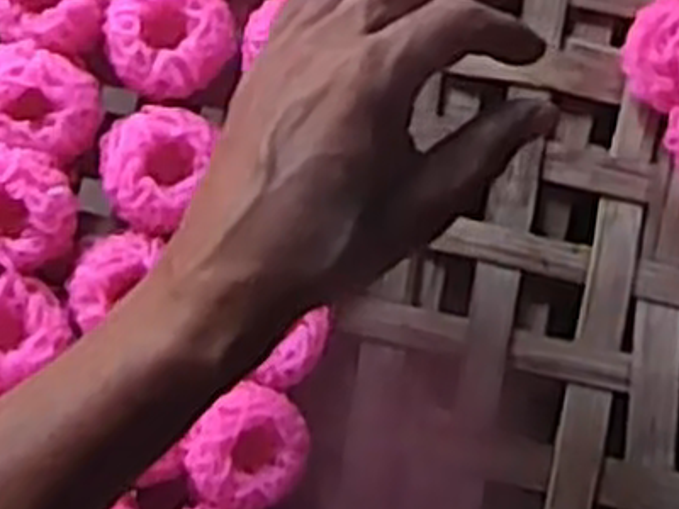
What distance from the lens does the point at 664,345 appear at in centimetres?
55.1

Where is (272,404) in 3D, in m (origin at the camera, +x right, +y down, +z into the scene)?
(-0.027, 0.060, 0.523)

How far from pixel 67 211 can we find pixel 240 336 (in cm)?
14.9

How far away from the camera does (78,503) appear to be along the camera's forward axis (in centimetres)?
42.6

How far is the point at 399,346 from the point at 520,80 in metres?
0.124

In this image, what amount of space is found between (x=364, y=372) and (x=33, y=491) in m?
0.182

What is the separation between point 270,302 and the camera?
40.8cm

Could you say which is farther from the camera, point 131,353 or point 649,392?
point 649,392

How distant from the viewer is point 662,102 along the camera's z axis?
54.1 centimetres

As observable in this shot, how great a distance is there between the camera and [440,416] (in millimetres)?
545

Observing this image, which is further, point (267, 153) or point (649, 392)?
point (649, 392)

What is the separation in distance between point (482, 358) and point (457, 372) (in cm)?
1.2

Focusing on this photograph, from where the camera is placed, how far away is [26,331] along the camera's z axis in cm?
52.6

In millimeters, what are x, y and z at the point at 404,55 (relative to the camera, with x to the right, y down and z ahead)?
(20, -61, 401)

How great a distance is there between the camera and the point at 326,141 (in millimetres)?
400

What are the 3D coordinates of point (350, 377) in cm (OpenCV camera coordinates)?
(0.4, 5.1, 55.0)

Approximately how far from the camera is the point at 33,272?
532 mm

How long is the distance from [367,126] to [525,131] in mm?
65

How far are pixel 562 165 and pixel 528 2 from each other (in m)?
0.072

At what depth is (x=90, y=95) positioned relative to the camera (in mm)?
535
